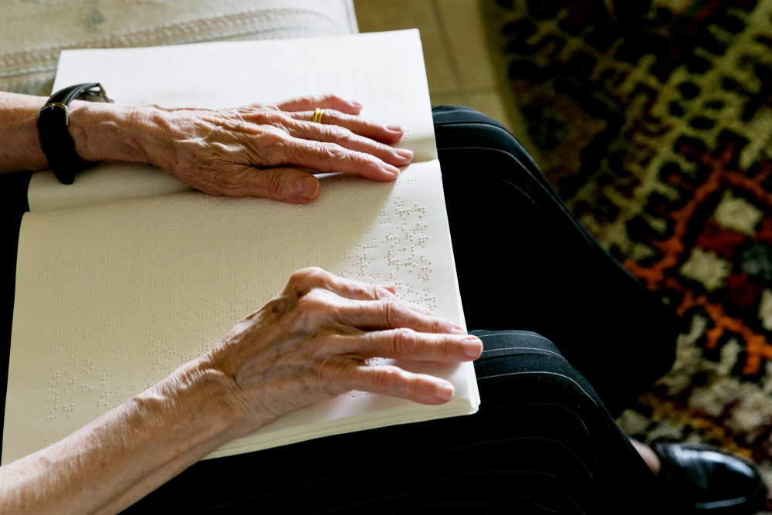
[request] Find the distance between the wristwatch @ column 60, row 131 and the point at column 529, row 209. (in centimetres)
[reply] 30.2
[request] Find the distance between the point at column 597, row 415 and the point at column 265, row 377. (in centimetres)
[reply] 20.2
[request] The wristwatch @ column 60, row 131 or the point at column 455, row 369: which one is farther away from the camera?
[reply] wristwatch @ column 60, row 131
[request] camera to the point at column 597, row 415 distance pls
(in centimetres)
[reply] 56.6
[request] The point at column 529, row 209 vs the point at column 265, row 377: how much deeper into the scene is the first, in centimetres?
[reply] 13.2
